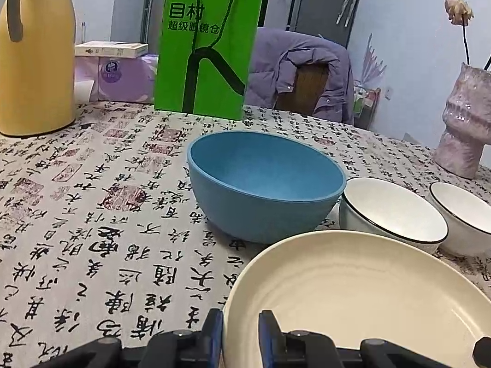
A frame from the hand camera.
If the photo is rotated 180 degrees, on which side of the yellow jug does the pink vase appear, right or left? Left
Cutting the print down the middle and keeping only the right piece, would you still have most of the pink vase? Yes
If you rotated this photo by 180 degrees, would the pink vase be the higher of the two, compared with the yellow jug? Yes
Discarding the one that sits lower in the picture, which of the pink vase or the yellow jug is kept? The yellow jug
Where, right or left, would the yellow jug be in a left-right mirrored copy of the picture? Right
